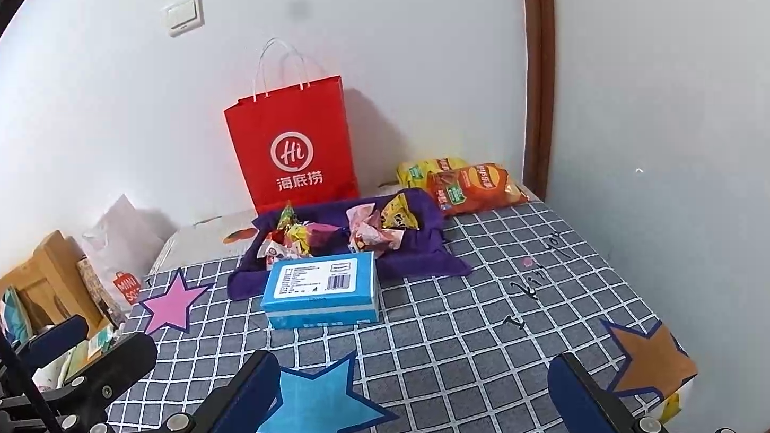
(1) How much is the width of the blue box in m? No need to be exact.
Solution: 0.10m.
